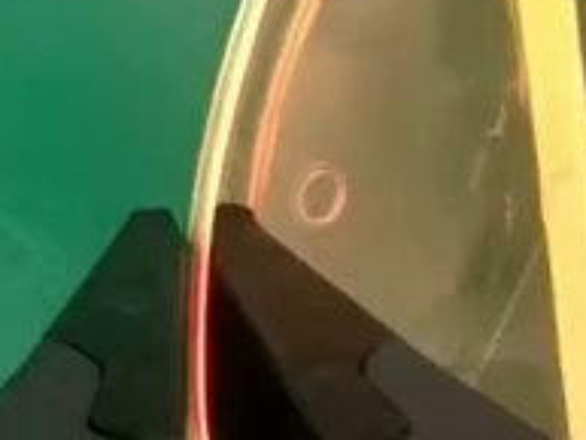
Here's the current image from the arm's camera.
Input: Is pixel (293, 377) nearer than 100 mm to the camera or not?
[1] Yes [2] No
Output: 1
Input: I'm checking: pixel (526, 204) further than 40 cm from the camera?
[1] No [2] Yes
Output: 1
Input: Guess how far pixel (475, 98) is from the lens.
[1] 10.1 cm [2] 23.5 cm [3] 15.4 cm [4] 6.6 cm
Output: 3
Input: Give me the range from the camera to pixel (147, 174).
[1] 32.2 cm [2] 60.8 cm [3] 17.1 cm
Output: 3
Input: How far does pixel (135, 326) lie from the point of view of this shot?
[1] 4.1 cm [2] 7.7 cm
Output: 2
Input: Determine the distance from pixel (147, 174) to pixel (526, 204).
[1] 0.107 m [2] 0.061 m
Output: 2
